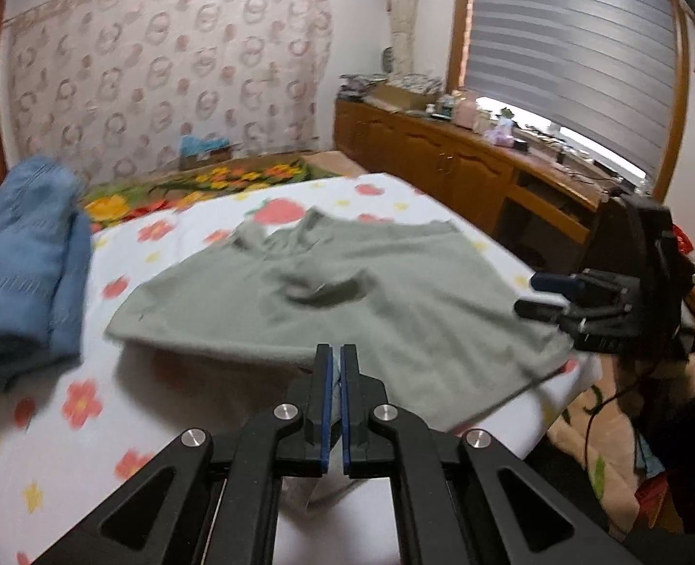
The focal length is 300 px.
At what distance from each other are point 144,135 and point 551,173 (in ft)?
7.320

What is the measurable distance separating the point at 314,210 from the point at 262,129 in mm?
1783

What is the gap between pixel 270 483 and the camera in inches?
2.00

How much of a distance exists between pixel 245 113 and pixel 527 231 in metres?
1.843

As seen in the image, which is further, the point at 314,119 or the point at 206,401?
the point at 314,119

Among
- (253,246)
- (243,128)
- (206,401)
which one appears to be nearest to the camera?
(206,401)

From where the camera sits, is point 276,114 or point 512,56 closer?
point 512,56

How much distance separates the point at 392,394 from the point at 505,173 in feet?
4.298

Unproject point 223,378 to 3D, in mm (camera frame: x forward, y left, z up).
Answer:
(191, 87, -68)

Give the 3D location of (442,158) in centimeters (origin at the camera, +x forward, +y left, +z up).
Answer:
(142.0, -50.1, 64.9)

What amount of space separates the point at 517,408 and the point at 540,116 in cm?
174.7

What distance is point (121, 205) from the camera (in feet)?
2.824

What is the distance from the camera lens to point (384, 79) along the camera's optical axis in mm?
1710

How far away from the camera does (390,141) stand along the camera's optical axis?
1.670m

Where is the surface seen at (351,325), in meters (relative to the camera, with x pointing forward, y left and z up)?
(0.240, -0.004, -0.035)

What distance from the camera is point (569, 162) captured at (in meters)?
1.115

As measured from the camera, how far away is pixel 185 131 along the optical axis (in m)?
1.508

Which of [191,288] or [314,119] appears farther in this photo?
[314,119]

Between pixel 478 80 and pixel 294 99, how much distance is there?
1.239m

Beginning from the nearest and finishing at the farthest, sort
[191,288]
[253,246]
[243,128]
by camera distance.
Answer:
[191,288]
[253,246]
[243,128]

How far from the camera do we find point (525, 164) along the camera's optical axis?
1.060 m

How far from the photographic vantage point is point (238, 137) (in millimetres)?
1723

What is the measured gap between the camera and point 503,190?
119.1cm
